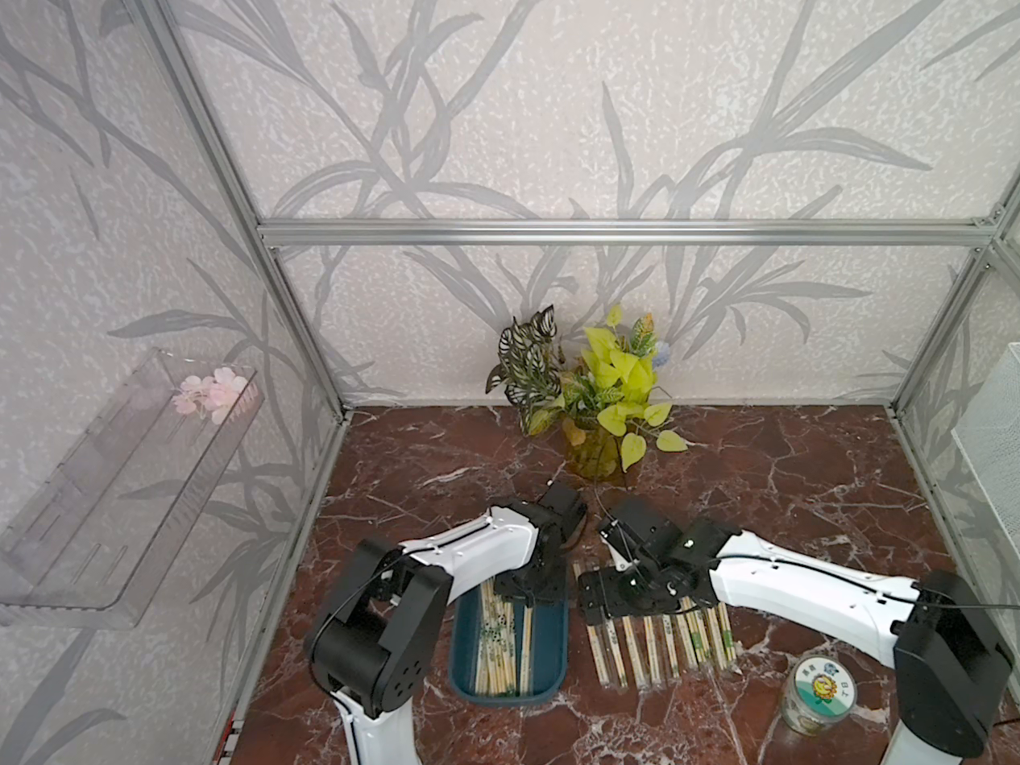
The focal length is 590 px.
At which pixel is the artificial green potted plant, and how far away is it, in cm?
(601, 401), 92.9 cm
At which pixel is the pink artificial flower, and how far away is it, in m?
(225, 397), 0.770 m
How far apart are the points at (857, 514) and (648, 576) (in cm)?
55.5
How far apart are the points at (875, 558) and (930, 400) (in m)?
0.392
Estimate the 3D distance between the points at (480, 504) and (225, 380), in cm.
45.1
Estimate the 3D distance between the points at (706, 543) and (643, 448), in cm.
32.7
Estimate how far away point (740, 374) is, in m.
1.229
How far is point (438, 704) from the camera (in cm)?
85.4
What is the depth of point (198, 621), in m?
0.856
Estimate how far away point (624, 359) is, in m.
0.919
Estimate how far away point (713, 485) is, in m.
1.099
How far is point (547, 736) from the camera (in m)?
0.825
